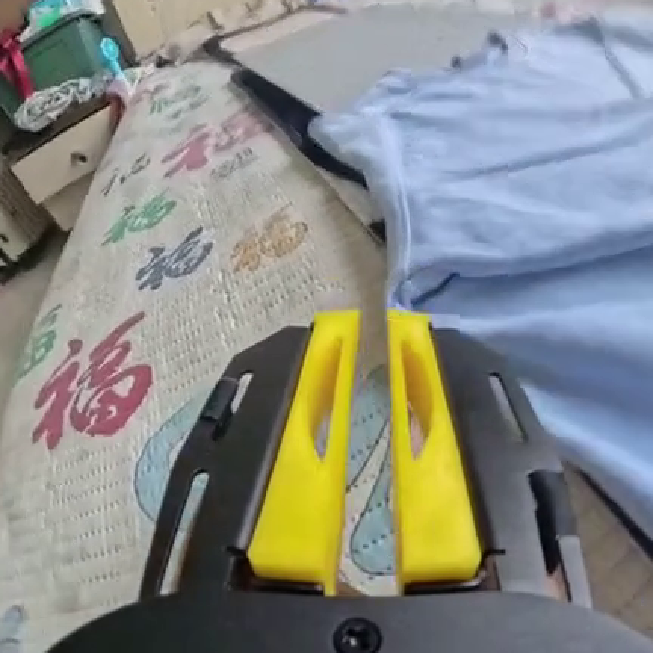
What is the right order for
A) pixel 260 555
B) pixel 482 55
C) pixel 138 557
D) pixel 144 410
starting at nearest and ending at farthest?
pixel 260 555, pixel 138 557, pixel 144 410, pixel 482 55

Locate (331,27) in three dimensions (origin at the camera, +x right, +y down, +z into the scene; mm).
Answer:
(-3, -809, 982)

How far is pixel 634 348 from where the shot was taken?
155 millimetres

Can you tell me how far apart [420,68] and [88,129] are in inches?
55.09

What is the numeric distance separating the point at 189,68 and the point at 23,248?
1.250 m

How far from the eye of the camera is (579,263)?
0.205 m

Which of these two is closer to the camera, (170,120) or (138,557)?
(138,557)

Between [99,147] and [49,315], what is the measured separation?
4.408 feet

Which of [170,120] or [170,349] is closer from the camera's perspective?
[170,349]

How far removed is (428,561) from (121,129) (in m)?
1.215

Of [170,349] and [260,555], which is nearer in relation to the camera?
[260,555]

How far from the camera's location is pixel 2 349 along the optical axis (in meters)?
1.457

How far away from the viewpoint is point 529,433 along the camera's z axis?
79 mm

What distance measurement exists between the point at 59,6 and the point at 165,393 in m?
1.980

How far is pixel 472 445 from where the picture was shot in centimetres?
7.8

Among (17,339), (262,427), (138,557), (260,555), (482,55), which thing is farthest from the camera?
(17,339)

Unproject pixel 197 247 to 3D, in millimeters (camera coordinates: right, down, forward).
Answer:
(-128, -77, 405)

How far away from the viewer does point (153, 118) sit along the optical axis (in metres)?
0.917

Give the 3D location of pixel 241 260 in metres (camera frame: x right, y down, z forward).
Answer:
(-0.074, -0.056, 0.358)

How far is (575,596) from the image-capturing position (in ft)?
0.169

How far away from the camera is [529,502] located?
6.6cm

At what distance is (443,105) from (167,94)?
997 millimetres

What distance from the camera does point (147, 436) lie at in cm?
26.5
